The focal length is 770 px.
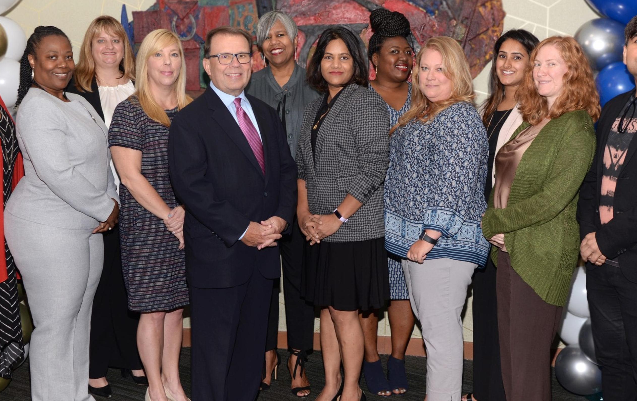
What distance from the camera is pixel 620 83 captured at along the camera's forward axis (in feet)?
11.3

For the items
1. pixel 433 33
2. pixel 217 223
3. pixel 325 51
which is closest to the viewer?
pixel 217 223

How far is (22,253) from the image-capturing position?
3050mm

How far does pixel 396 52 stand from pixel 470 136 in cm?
72

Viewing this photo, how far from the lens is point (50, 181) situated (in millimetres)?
2991

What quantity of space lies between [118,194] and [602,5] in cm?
237

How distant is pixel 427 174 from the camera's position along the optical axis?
122 inches

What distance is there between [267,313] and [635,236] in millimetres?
1392

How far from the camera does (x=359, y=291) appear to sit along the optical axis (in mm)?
3253

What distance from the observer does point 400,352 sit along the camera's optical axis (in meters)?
3.94

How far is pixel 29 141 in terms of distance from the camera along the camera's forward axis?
2.99 metres

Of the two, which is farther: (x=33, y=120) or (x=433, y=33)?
(x=433, y=33)

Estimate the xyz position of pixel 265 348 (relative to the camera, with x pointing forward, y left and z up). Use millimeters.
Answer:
(3237, 227, -631)

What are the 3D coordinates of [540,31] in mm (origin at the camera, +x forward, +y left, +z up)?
(4273, -1197, 913)

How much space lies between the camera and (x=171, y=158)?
2.87 metres

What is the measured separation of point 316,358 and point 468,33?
2041 mm

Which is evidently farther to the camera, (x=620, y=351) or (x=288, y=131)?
(x=288, y=131)

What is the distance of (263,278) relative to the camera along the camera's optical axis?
121 inches

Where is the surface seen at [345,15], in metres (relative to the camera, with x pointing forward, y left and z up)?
(4.42, -0.15, 1.05)

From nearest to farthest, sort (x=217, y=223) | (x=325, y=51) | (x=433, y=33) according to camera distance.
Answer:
(x=217, y=223), (x=325, y=51), (x=433, y=33)

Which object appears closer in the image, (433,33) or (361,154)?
(361,154)

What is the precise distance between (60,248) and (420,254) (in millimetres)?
1452

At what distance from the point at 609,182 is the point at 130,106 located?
74.9 inches
